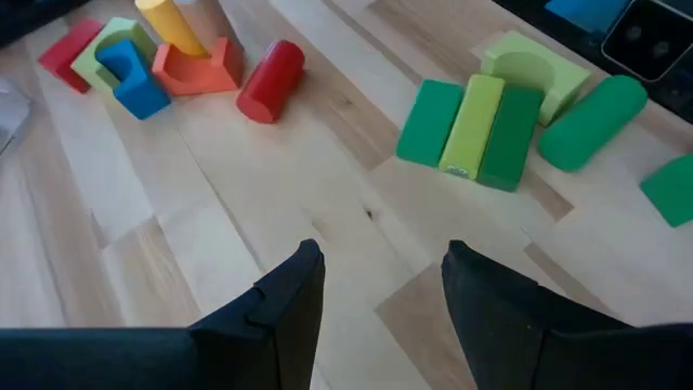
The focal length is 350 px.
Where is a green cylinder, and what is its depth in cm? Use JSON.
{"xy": [574, 139], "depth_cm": 20.2}
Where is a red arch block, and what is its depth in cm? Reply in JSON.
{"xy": [188, 75], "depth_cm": 28.4}
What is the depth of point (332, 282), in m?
0.21
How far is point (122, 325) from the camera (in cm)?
21.9
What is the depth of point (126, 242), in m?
0.24
